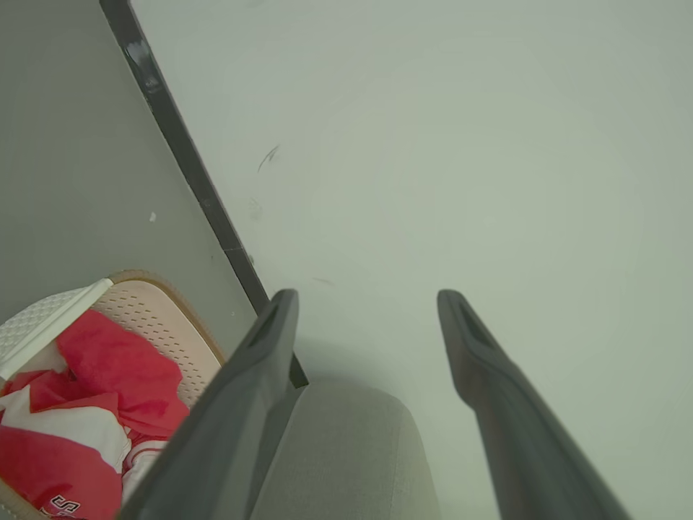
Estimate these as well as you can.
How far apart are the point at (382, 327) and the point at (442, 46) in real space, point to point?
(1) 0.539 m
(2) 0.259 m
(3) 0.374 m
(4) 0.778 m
(1)
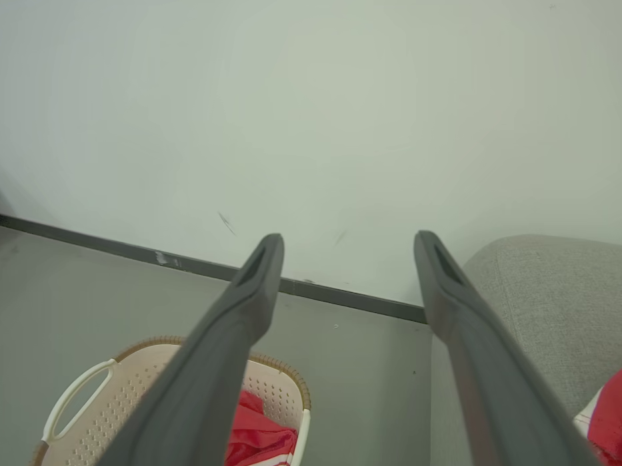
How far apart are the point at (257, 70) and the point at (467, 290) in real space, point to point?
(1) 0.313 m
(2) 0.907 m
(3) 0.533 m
(3)
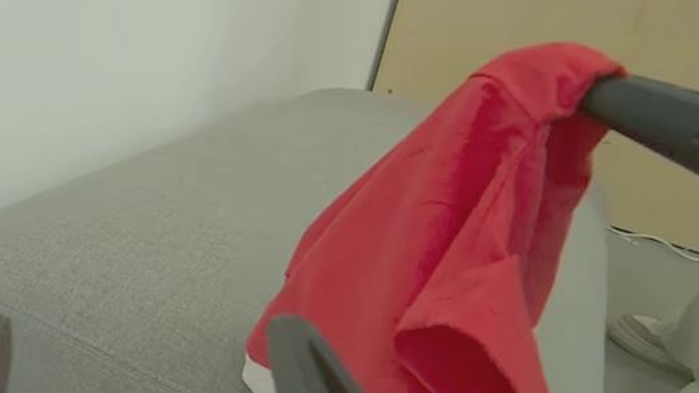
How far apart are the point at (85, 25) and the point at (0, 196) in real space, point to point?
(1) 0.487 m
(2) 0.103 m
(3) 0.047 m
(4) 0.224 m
(4)
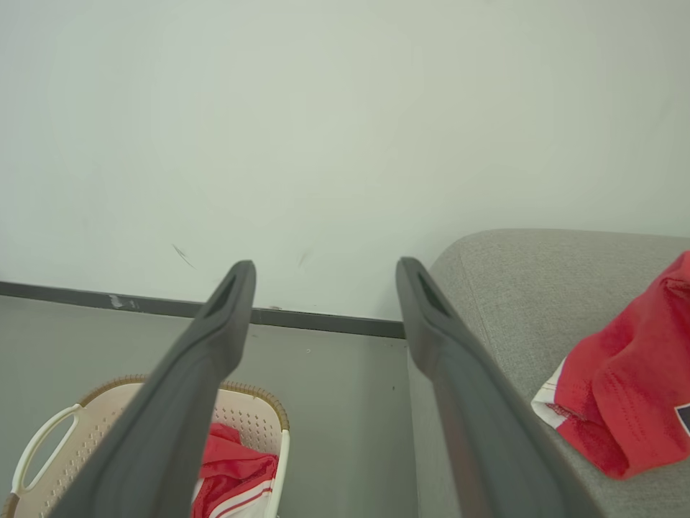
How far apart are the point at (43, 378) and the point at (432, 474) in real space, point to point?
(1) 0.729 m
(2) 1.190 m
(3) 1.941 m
(1)
